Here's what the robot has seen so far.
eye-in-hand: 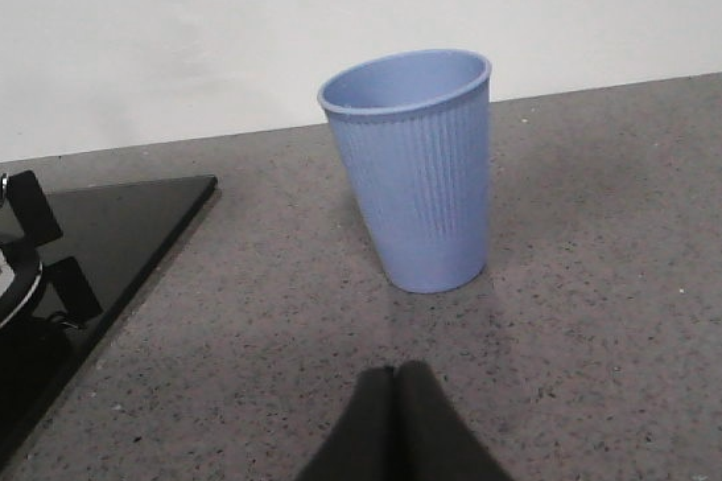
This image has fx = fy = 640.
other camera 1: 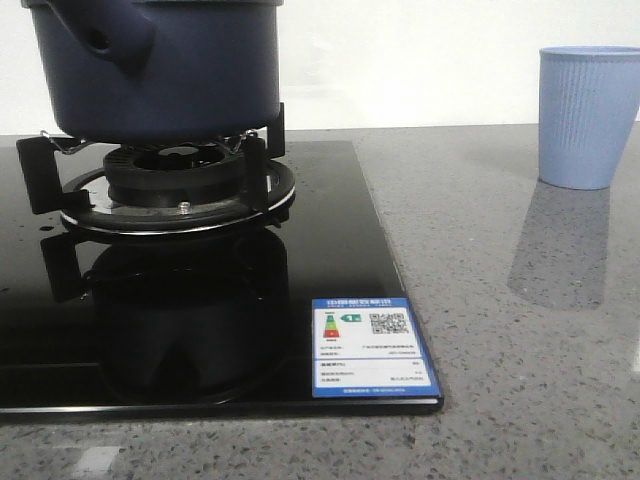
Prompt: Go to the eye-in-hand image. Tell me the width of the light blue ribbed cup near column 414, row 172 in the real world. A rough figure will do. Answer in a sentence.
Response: The real-world width of the light blue ribbed cup near column 414, row 172 is close to 67mm.

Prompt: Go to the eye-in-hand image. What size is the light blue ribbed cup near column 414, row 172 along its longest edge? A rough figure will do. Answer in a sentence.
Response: The span of the light blue ribbed cup near column 414, row 172 along its longest direction is 122mm.

